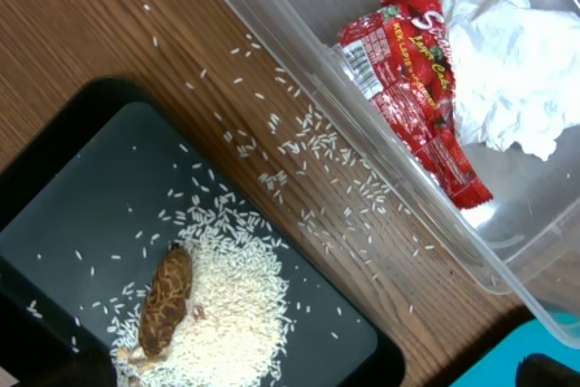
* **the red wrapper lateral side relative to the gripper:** right
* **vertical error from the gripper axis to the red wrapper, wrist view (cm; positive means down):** -6
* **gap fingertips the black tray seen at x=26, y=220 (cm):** 27
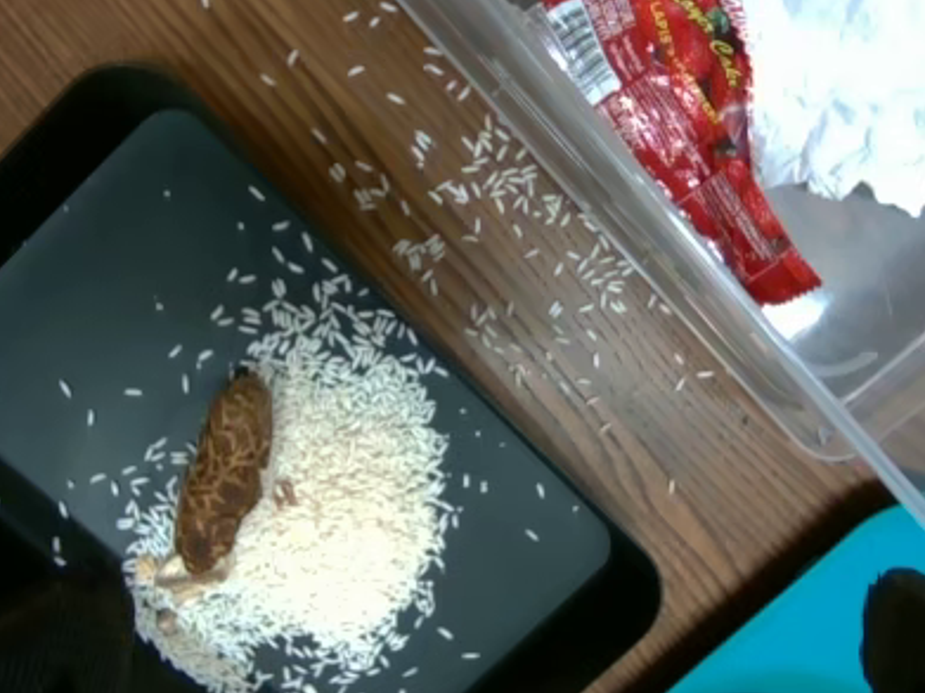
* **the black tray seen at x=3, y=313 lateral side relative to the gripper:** left
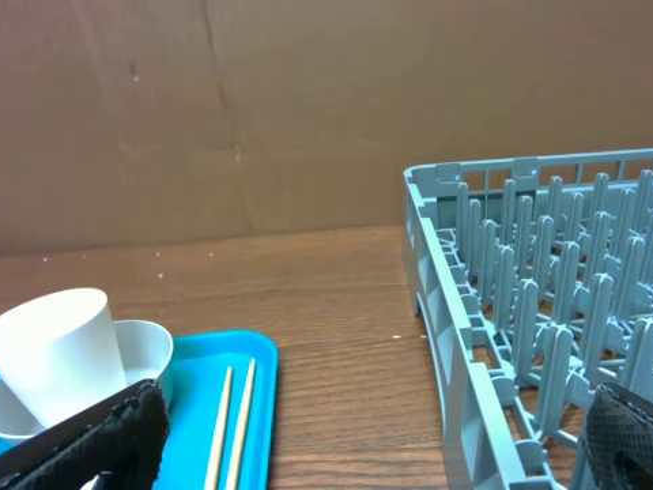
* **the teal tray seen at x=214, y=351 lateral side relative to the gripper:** left
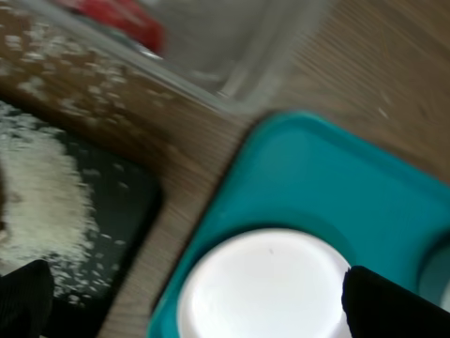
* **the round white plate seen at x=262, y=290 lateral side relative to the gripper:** right
